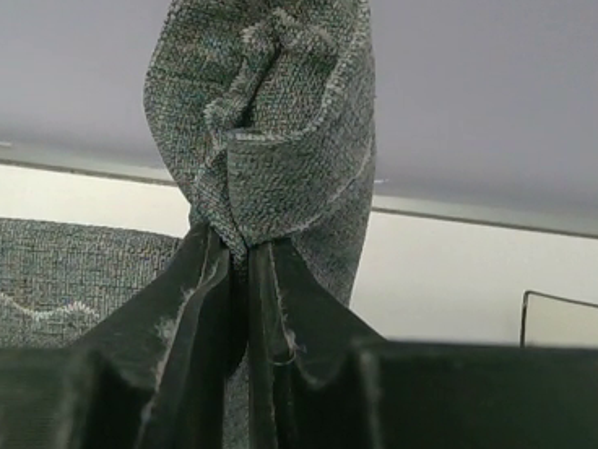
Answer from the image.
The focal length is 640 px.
- Find the depth of the point at 283,207. Tell me briefly.
- Roughly 12.6 cm from the viewpoint.
- Checking: how far is the point at 356,213 from the point at 130,339? Tell me briefly.
- About 7.4 cm.
- Please compute the straight-line distance between the point at 561,399 and the point at 447,44. Tell me briefly.
- Estimated: 57.6 cm.
